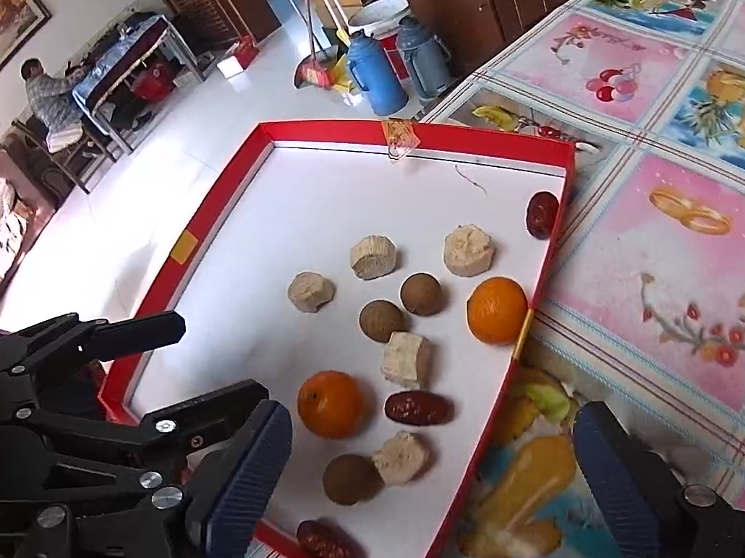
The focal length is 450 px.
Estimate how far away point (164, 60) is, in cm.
312.9
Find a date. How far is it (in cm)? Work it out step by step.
Position in the image: (416, 408)
Edge pixels: (385, 408), (451, 408)
Span in pixels = 451 - 385 = 66 px
True span: about 3.2 cm
Depth = focal length * true span / span in pixels = 450 * 3.2 / 66 = 21.8 cm
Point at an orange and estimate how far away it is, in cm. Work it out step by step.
Position in the image: (496, 307)
Edge pixels: (485, 341), (506, 278)
Span in pixels = sqrt((506 - 485)^2 + (341 - 278)^2) = 66 px
True span: about 3.1 cm
Depth = focal length * true span / span in pixels = 450 * 3.1 / 66 = 21.1 cm
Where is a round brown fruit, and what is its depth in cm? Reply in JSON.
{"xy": [424, 297], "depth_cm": 22.9}
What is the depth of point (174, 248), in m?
0.299
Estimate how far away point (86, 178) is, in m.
2.890
